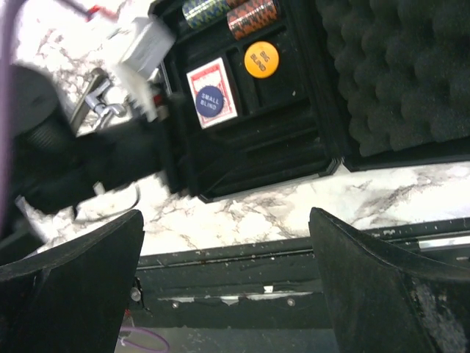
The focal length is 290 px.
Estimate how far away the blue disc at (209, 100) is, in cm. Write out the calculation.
Real span: about 4.6 cm
Endpoints: (209, 86), (209, 117)
Span in the image = 117 - 86 = 31 px
Distance from the camera = focal length * real span / span in the image = 290 * 4.6 / 31 = 43.0 cm
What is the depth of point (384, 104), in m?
0.284
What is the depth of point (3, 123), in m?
0.156
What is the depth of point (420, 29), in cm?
22.8
